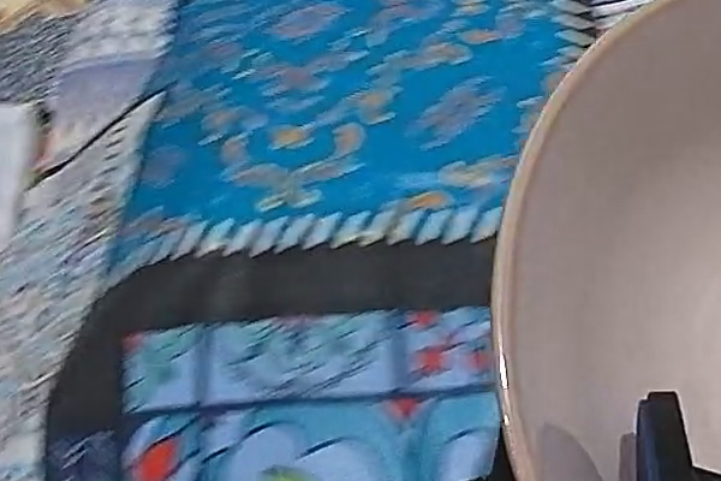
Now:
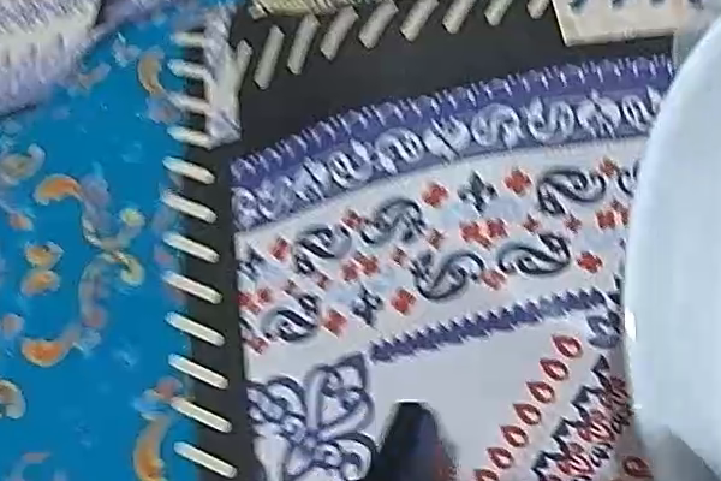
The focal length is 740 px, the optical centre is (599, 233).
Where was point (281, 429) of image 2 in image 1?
hidden
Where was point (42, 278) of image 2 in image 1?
[470, 8]
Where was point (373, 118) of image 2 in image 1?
out of view
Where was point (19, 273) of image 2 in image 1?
[452, 5]
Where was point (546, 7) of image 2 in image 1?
out of view
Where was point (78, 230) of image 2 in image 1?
out of view
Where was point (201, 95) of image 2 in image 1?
out of view
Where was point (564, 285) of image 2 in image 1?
out of view
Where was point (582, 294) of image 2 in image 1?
out of view
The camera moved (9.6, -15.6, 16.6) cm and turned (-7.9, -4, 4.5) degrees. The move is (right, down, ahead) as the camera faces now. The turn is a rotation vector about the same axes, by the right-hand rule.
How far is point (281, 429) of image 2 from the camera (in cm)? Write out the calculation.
Match in image 1: hidden, so can't triangulate
Estimated depth: about 14.2 cm
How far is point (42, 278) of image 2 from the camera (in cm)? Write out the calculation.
Match in image 1: (470, 8)
Lens distortion: too large to triangulate
Estimated depth: about 15.0 cm
